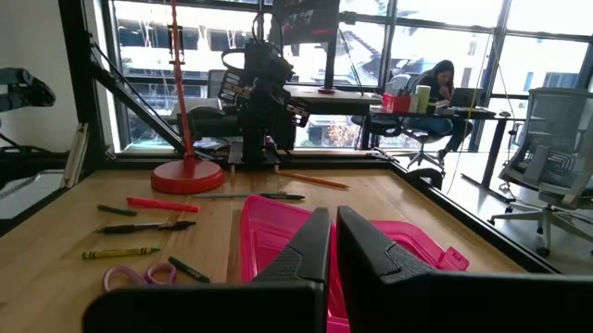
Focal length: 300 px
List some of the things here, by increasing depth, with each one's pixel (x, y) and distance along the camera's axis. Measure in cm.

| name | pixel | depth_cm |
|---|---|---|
| pink scissors | [146, 279] | 35.2 |
| black pen | [176, 263] | 37.8 |
| yellow crayon | [107, 253] | 38.6 |
| black pen | [178, 225] | 46.3 |
| red marker | [134, 202] | 52.4 |
| red round stand | [187, 176] | 60.5 |
| gray office chair | [553, 158] | 195.3 |
| red basket | [392, 104] | 237.8 |
| black laptop | [464, 101] | 249.4 |
| gray office chair | [423, 137] | 261.7 |

